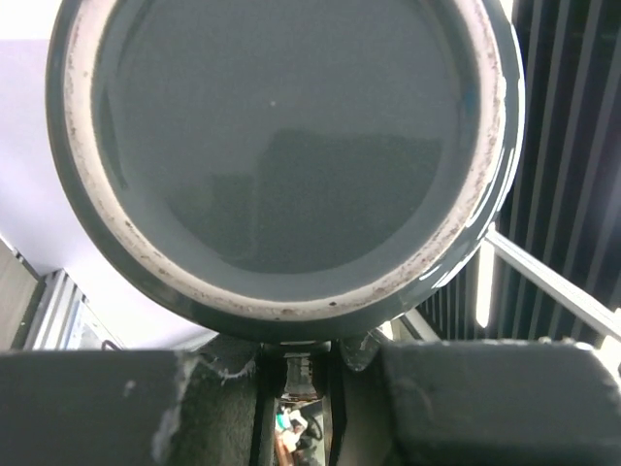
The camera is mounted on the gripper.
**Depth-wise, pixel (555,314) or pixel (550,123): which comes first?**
pixel (550,123)

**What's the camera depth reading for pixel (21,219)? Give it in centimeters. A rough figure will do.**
66 cm

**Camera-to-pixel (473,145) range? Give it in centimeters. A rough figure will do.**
7 cm

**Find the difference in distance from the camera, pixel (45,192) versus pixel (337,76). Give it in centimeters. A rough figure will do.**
58 cm

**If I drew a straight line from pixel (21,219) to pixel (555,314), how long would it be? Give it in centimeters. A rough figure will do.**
287 cm

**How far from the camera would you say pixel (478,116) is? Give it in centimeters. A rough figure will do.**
7 cm

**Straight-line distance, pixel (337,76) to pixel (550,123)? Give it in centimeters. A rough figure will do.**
240 cm

